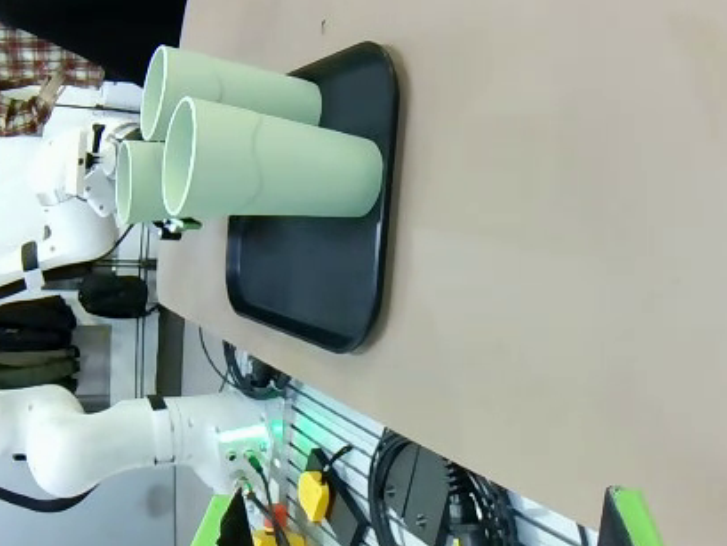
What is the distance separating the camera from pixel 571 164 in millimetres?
352

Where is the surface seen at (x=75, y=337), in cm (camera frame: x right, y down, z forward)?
(-196.6, 40.1, 407.6)

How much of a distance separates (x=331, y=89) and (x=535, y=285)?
12.50 inches

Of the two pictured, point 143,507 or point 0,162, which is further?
point 143,507

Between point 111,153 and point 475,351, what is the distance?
53.7 centimetres

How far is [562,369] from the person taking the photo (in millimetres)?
350

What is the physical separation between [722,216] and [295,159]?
0.980 feet

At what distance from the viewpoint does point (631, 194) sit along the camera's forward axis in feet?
1.035

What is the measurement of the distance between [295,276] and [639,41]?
1.361 ft

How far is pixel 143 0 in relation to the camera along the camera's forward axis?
173.6 cm

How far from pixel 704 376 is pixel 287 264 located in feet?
1.504

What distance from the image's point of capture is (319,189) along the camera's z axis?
1.594 ft

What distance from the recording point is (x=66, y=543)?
4031 mm

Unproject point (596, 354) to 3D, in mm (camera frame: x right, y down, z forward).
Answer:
(126, 43, 331)

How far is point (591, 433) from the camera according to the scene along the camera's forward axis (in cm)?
32.9

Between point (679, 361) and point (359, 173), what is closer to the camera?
point (679, 361)

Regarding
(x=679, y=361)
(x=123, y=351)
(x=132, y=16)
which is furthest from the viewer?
(x=123, y=351)

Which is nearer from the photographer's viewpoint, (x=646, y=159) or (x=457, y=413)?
(x=646, y=159)

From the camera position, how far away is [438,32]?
0.464 metres

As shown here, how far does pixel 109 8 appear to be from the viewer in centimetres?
169.5

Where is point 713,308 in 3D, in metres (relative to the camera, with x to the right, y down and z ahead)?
(0.164, 0.014, 0.272)

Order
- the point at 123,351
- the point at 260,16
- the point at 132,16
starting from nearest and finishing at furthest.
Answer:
the point at 260,16 < the point at 132,16 < the point at 123,351

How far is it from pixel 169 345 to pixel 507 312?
14.155ft
